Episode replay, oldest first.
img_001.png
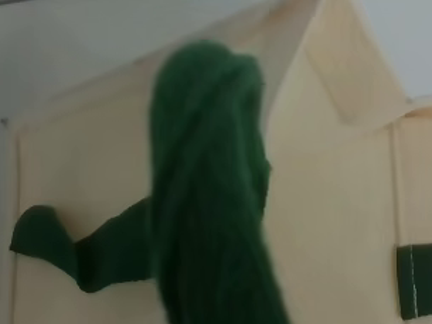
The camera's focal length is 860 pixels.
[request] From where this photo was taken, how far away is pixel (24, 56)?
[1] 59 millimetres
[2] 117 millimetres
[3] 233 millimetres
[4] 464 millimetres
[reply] 4
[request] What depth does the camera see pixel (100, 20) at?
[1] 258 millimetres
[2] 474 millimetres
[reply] 2
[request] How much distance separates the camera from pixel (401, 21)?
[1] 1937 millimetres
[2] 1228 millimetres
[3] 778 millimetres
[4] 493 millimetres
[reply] 4
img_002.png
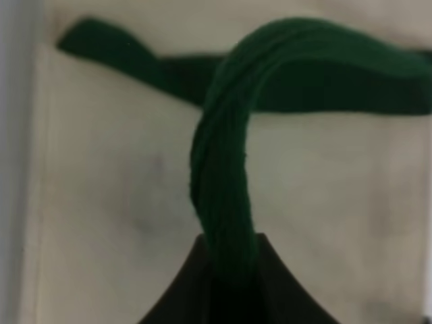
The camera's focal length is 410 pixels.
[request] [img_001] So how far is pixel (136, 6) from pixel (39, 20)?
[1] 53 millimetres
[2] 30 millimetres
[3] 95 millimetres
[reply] 1
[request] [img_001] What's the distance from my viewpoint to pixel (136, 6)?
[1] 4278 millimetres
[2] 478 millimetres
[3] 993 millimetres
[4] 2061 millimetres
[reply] 2
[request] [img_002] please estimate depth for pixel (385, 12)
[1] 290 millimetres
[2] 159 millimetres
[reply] 1
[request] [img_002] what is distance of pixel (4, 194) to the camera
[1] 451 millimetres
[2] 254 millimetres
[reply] 2
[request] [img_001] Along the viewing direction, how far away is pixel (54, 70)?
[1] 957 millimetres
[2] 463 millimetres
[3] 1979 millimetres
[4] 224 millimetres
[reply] 2
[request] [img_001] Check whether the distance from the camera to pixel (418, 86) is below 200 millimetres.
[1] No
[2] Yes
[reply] 1
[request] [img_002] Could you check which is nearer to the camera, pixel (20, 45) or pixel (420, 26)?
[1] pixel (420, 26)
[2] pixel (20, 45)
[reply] 2
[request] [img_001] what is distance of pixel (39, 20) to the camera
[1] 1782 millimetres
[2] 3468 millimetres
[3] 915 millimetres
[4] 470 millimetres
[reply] 4
